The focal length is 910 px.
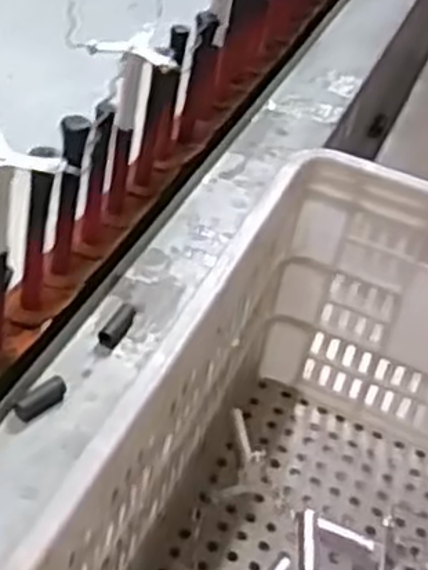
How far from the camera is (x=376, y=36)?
136.0cm

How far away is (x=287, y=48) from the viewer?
124.1 centimetres

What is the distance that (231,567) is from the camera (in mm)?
822

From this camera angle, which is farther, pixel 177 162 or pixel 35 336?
pixel 177 162

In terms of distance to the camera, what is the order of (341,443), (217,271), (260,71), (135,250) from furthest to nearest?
(260,71)
(341,443)
(135,250)
(217,271)

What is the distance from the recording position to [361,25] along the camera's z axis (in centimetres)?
137.0

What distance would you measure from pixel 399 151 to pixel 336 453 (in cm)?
69.6

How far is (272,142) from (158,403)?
1.729 ft

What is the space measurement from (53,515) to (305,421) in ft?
1.657

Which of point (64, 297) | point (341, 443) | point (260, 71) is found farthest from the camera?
point (260, 71)

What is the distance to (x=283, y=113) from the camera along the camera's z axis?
1115 millimetres

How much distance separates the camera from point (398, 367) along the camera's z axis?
93.3cm

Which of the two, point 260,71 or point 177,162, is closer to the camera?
point 177,162

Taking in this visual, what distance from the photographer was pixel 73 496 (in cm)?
50.8

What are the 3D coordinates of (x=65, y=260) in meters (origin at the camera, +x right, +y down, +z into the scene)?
(-0.125, -0.021, 0.760)

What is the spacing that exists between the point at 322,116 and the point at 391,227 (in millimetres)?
344

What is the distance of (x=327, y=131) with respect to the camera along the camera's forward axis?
1111 mm

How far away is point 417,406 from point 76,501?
0.527m

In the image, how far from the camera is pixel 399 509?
908mm

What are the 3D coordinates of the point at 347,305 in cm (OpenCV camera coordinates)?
(12.9, 1.8, 90.5)

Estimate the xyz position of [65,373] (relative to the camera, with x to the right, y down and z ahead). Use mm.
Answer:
(-118, 69, 726)

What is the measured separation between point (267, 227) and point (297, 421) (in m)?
0.297

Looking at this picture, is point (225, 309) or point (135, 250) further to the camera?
point (135, 250)
